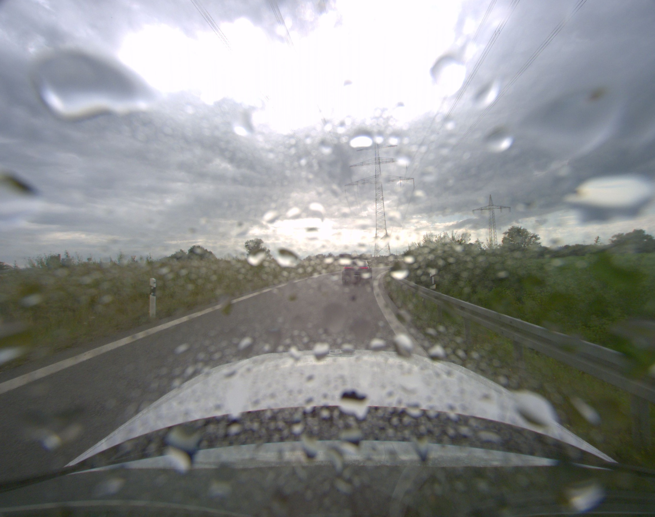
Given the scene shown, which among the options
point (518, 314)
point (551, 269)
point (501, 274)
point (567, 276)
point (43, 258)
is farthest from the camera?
point (567, 276)

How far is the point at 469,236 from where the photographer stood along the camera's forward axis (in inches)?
645

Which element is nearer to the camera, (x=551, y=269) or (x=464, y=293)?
(x=464, y=293)

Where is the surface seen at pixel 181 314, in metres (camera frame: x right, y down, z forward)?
(-4.09, 1.54, 6.65)

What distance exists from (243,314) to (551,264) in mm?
13403

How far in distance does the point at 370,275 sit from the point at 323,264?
26685 millimetres

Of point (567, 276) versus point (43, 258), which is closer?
point (43, 258)

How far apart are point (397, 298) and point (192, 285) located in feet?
35.8

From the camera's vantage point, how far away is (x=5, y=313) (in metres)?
6.97

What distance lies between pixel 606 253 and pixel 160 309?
41.4 feet

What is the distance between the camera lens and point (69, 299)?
8628mm

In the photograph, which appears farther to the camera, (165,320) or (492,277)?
(492,277)

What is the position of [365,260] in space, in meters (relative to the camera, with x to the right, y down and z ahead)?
(1.94, 0.19, 14.49)

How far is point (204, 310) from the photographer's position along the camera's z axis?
7.16 metres

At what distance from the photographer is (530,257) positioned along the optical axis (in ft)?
41.1

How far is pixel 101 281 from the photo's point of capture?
10.3m

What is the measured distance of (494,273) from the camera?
11.8 m

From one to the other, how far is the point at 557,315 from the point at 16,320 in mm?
15981

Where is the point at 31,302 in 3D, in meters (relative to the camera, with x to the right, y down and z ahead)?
(-9.40, 1.39, 7.67)

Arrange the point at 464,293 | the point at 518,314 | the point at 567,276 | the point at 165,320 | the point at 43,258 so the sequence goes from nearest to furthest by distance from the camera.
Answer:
the point at 165,320 < the point at 518,314 < the point at 464,293 < the point at 43,258 < the point at 567,276

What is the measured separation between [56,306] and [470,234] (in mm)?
19902

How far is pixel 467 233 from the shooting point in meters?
16.6

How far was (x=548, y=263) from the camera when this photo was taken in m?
11.5
